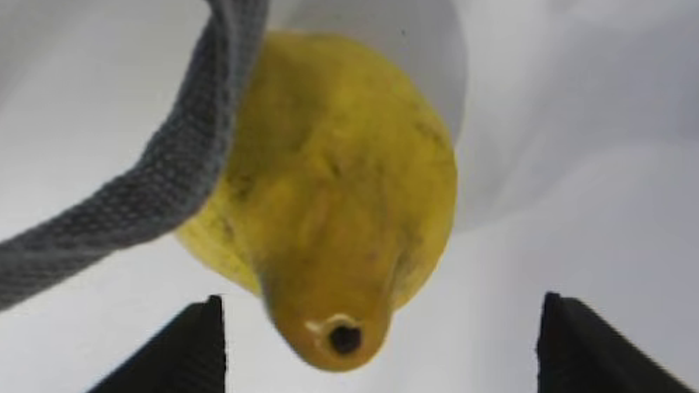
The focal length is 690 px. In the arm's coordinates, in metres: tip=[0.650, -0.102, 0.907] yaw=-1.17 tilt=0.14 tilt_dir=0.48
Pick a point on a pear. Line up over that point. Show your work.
Pear: pixel (331, 200)
Spot straight below the gripper: (378, 346)
Error right in the picture ≈ -0.009 m
Error up in the picture ≈ 0.022 m
Picture right, in the arm's axes = (cos(yaw), sin(yaw)) = (cos(-1.17), sin(-1.17)) = (0.390, -0.921)
Picture up, in the arm's axes = (-sin(yaw), cos(yaw)) = (0.921, 0.390)
Move = error right × picture right + error up × picture up = -0.009 × (0.390, -0.921) + 0.022 × (0.921, 0.390) = (0.017, 0.017) m
New position = tip + move = (0.650, -0.102) + (0.017, 0.017) = (0.667, -0.085) m
Length of the move = √(0.017² + 0.017²) = 0.024 m
Lined up already (within 0.02 m)? 0.024 ≥ 0.02, so no
